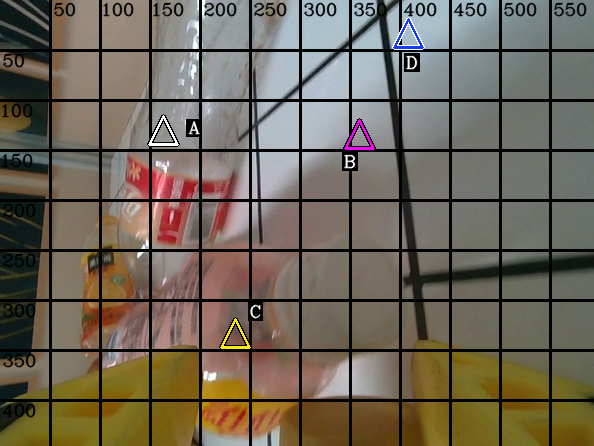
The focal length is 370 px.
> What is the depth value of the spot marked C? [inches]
4.3
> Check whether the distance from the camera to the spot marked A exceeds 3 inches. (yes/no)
Yes.
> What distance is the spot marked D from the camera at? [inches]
5.0
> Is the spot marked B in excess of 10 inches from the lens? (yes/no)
No.
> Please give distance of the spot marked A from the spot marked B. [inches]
4.1
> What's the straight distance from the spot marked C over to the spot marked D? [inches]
4.5
